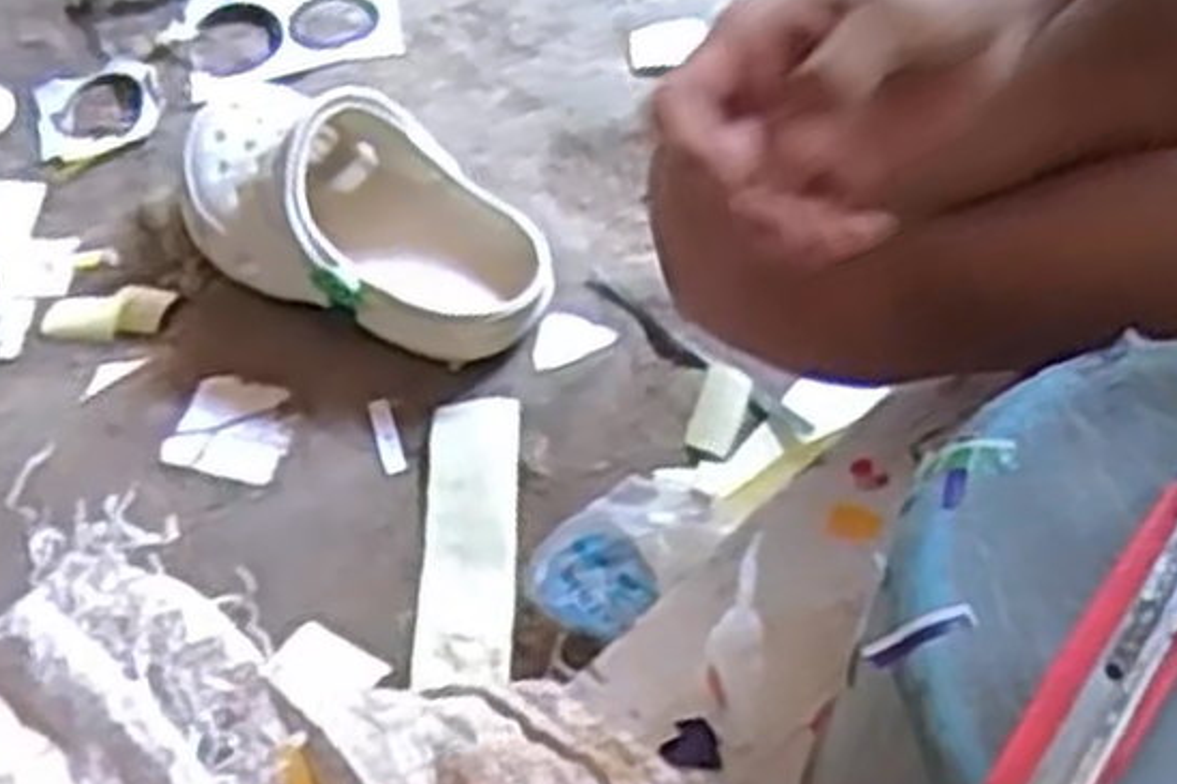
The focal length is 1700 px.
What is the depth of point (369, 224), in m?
0.880
